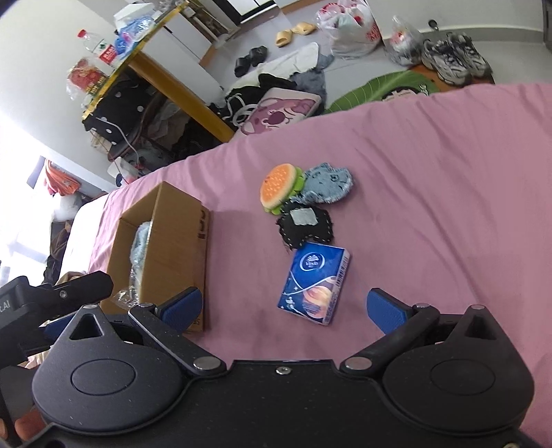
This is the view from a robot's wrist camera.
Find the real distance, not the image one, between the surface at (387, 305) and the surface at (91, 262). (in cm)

81.2 centimetres

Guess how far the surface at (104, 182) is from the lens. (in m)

1.264 metres

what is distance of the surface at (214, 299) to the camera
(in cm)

29.1 centimetres

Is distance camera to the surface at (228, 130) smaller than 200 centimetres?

yes

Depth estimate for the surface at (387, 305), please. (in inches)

4.0 inches

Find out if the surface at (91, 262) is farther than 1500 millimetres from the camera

no

